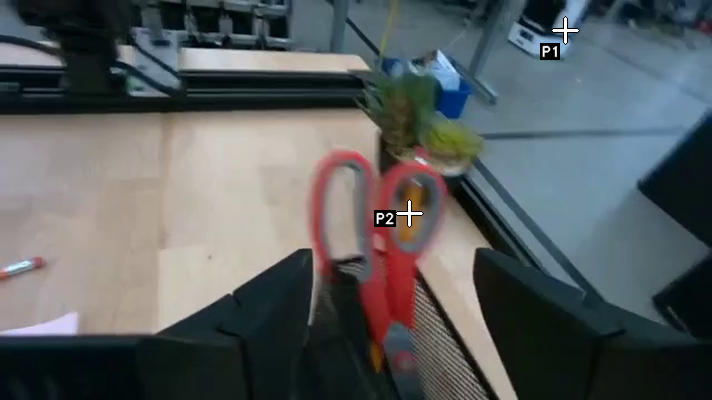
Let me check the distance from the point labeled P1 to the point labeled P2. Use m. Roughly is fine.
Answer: 4.3 meters
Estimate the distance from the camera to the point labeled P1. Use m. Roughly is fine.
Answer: 3.6 meters
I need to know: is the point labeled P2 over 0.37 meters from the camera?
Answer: no
